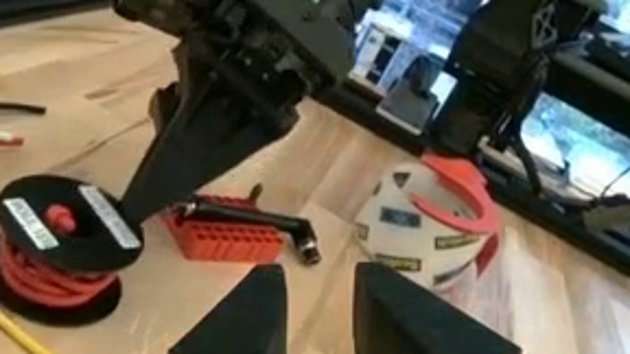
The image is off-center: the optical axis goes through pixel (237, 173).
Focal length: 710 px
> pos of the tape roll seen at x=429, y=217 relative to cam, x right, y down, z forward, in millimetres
122, 28, 454
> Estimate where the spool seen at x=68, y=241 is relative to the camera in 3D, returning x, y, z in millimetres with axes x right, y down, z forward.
-71, 29, 298
